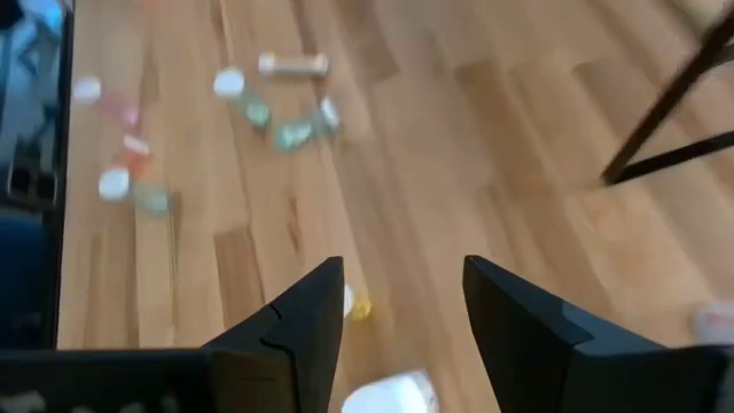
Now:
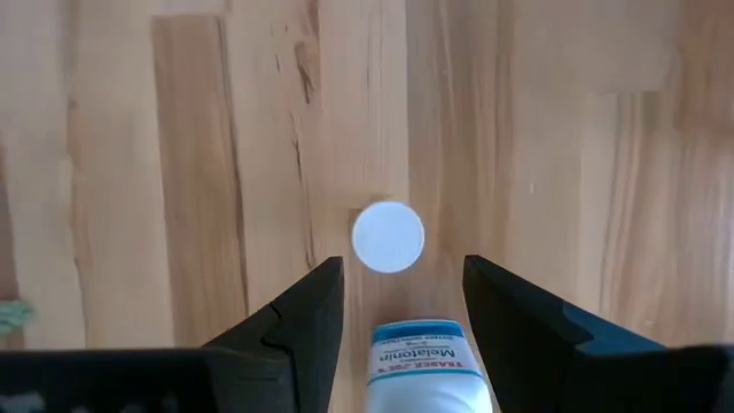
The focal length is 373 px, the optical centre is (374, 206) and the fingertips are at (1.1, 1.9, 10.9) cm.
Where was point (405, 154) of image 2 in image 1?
[359, 268]
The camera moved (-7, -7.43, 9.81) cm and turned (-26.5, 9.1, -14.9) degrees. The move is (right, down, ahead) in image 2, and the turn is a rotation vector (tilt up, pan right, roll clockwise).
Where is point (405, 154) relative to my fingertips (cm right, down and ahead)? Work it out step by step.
Match in image 1: (359, 268)
Lens distortion: small
With the camera's turn undone = (359, 268) rotated by (26.5, -9.1, 14.9) degrees = (304, 78)
Shift in x = 304 − 405 = -101 px
Pixels from centre = 304 − 374 = -70 px
Depth = (focal length × move right − pixels from centre × move ahead) / shift = (373 × (-7) − (-70) × 9.81) / (-101) = (-2611 − (-686.7)) / (-101) = -1924.3 / (-101) = 19.1 cm
Right of the camera = (x − centre x) × depth / focal length = (405 − 374) × 19.1 / 373 = 1.6 cm
Down from the camera = (y − centre y) × depth / focal length = (154 − 206) × 19.1 / 373 = -2.7 cm
Offset = (right, down, depth) − fingertips = (1.6, -2.7, 19.1) − (1.1, 1.9, 10.9) = (0.5, -4.6, 8.2) cm
Between the fingers? no
